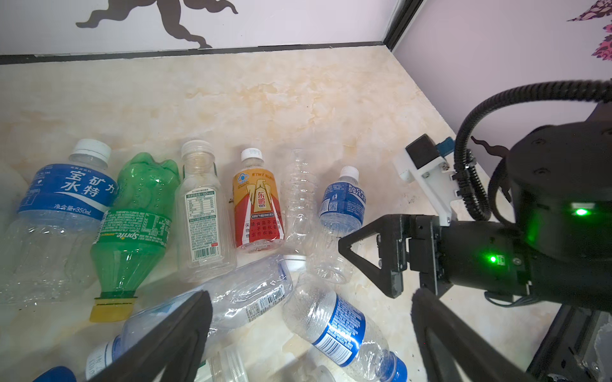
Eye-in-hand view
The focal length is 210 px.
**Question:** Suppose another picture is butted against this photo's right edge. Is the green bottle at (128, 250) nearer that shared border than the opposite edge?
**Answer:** No

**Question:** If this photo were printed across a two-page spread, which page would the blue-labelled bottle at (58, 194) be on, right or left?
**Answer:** Left

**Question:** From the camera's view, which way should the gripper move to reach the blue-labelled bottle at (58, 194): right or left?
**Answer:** Left

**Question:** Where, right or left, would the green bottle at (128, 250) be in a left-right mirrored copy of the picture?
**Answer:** Right

